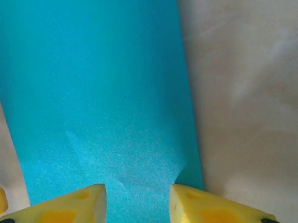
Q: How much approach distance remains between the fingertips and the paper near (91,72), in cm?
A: 3.6
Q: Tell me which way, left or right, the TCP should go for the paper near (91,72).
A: left
